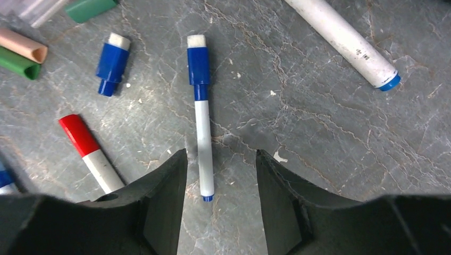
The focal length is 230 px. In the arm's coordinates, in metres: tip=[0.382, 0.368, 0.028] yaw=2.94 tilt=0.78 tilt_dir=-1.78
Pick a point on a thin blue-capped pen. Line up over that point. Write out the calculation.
Thin blue-capped pen: pixel (202, 139)
Spot straight below the gripper: (222, 149)
Gap right in the image ≈ -0.013 m
Gap up in the image ≈ 0.009 m
Image right, in the arm's axes = (cos(yaw), sin(yaw)) = (cos(2.94), sin(2.94)) = (-0.980, 0.200)
Image up, in the arm's axes = (-sin(yaw), cos(yaw)) = (-0.200, -0.980)
Move = gap right × image right + gap up × image up = -0.013 × (-0.980, 0.200) + 0.009 × (-0.200, -0.980) = (0.011, -0.011) m
Target = tip + move = (0.382, 0.368) + (0.011, -0.011) = (0.393, 0.357) m
Length of the move = √(0.011² + (-0.011)²) = 0.016 m
Lined up already (within 0.02 m)? 0.016 < 0.02, so yes
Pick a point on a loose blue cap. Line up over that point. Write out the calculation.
Loose blue cap: pixel (111, 64)
Spot straight below the gripper: (222, 149)
Gap right in the image ≈ -0.070 m
Gap up in the image ≈ 0.058 m
Image right, in the arm's axes = (cos(yaw), sin(yaw)) = (cos(2.94), sin(2.94)) = (-0.980, 0.200)
Image up, in the arm's axes = (-sin(yaw), cos(yaw)) = (-0.200, -0.980)
Move = gap right × image right + gap up × image up = -0.070 × (-0.980, 0.200) + 0.058 × (-0.200, -0.980) = (0.057, -0.071) m
Target = tip + move = (0.382, 0.368) + (0.057, -0.071) = (0.439, 0.297) m
Length of the move = √(0.057² + (-0.071)²) = 0.091 m
Lined up already (within 0.02 m)? 0.091 ≥ 0.02, so no
